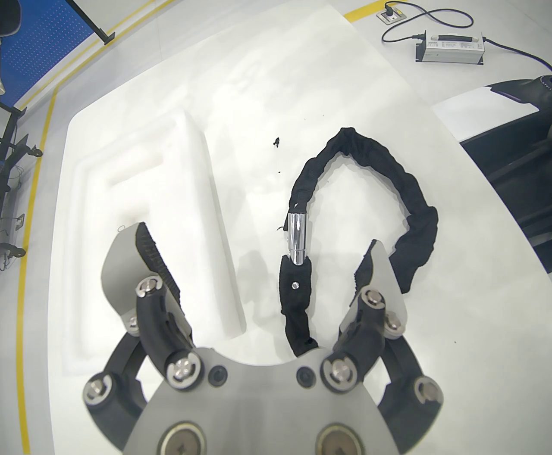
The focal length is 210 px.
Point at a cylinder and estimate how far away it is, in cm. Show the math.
Location: (297, 237)
Endpoints: (296, 213), (296, 265)
Apparent size = 265 − 213 = 52 px
Physical size ≈ 4.9 cm
Distance from the camera = focal length × physical size ÷ apparent size = 210 × 4.9 ÷ 52 = 19.8 cm
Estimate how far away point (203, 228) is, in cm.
22.2
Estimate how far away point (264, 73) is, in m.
0.322
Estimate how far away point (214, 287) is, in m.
0.198
